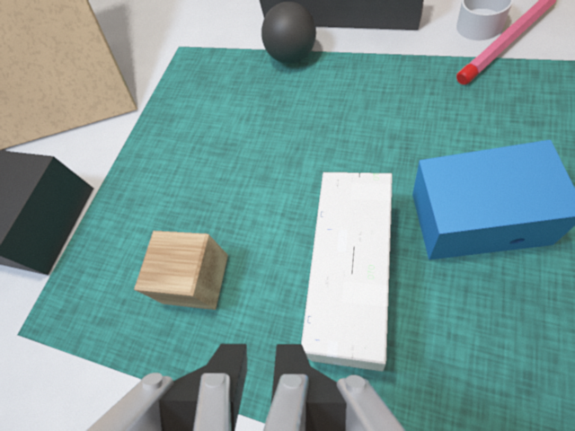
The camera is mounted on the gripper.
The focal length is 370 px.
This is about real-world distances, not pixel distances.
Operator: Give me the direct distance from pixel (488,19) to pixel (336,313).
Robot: 23.5 cm
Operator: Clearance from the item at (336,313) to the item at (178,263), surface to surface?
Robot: 6.0 cm
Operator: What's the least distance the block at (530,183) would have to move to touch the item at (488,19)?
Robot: 12.1 cm
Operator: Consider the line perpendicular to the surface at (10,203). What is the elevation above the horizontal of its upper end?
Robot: 90°
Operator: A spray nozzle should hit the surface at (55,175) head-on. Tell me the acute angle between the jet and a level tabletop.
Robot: 0°
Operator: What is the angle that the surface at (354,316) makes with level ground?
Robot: 0°
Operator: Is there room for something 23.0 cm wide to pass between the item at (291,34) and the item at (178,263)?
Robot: no
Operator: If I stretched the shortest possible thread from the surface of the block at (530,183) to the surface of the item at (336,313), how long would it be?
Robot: 1.5 cm
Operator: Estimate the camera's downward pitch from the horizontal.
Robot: 61°
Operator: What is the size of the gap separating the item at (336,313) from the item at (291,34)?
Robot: 12.2 cm
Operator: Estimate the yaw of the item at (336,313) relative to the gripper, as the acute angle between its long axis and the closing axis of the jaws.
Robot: 82°
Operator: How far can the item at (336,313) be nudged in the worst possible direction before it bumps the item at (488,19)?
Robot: 15.5 cm
